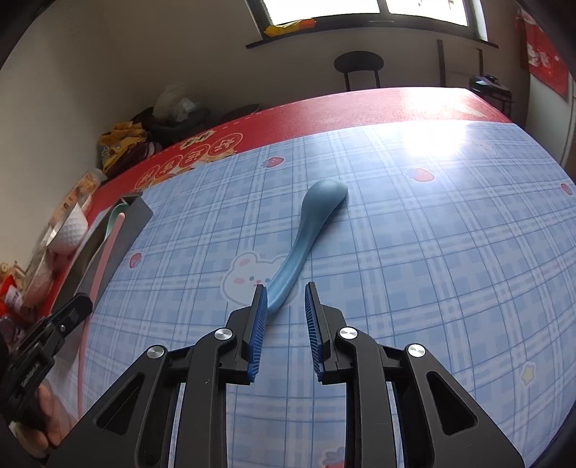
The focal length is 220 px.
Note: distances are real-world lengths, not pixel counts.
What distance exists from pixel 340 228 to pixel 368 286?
2.23 inches

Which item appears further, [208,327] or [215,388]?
[208,327]

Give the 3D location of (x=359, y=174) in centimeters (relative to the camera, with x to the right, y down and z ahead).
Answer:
(7.8, -6.7, 21.6)

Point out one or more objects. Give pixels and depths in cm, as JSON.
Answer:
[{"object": "chopstick", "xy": [107, 252], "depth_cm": 15.5}, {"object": "blue spoon", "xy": [313, 223], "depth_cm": 17.8}]

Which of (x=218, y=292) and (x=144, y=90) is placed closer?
(x=218, y=292)

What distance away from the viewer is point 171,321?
170 mm

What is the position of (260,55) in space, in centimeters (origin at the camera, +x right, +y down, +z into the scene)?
(-11.9, -92.0, 82.9)

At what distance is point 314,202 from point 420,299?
11.4 cm

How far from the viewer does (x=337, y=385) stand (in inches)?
4.25

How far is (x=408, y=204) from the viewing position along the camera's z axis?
0.17 m

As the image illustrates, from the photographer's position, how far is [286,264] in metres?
0.17

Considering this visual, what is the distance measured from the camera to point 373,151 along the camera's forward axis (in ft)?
0.77

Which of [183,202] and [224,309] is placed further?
[183,202]

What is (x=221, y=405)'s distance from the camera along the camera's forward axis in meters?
0.05

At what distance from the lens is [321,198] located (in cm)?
18.5

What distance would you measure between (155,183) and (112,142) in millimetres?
750

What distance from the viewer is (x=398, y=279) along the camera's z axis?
137 millimetres

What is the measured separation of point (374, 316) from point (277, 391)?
0.08m
